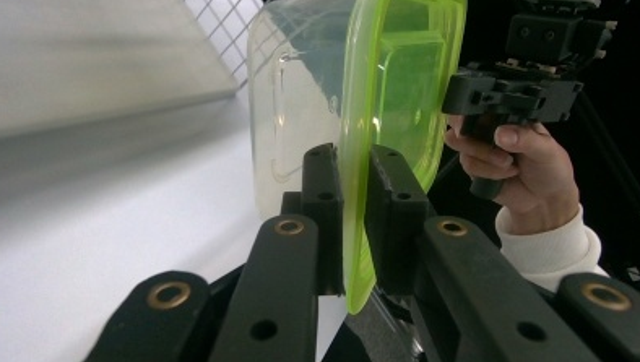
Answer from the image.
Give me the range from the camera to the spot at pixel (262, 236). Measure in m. about 0.073 m
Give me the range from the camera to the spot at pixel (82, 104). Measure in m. about 0.269 m
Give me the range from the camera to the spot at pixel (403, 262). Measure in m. about 0.086 m
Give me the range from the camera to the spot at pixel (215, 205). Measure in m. about 0.330 m
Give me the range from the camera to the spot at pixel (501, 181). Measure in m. about 0.287 m
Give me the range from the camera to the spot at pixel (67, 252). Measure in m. about 0.226 m
